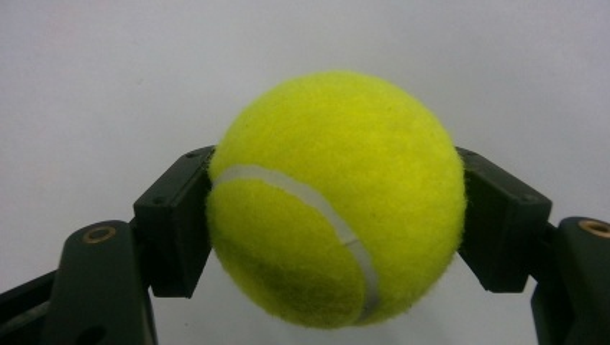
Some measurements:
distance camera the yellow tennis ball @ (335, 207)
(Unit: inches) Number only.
2.6
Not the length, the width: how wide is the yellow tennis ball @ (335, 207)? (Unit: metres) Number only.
0.065
